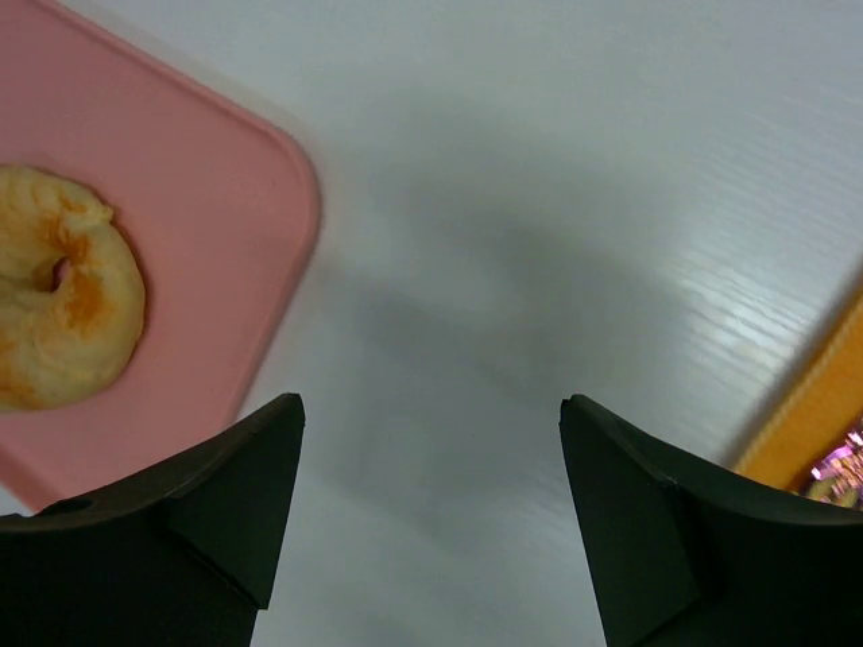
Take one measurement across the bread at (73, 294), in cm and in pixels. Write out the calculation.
True size ≈ 9.4 cm
Edges: (73, 181), (73, 402)
Apparent size = 402 - 181 = 221 px
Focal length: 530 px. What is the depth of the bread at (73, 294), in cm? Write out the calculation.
Distance = focal length × true size / apparent size = 530 × 9.4 / 221 = 22.5 cm
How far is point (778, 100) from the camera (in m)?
0.156
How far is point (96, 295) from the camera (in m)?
0.211
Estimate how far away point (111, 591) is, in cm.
6.1
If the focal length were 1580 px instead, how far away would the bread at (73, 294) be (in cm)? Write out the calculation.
Distance = focal length × true size / apparent size = 1580 × 9.4 / 221 = 67.2 cm
